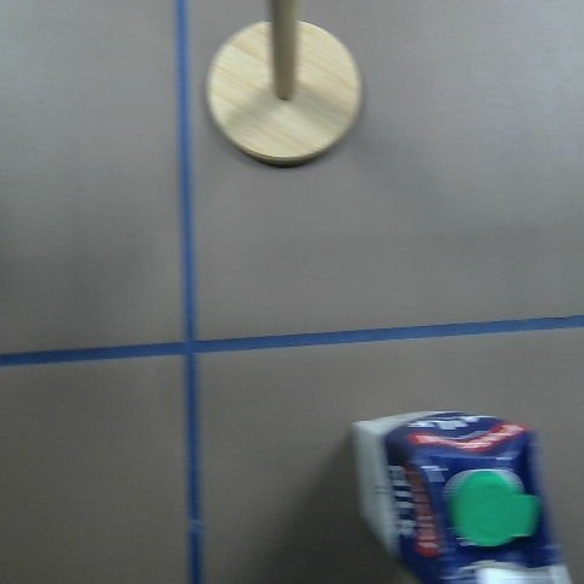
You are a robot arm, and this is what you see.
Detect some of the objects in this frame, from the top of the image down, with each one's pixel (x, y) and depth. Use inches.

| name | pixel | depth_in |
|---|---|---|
| wooden paper towel holder | [282, 90] | 17.8 |
| blue carton | [458, 498] | 9.9 |

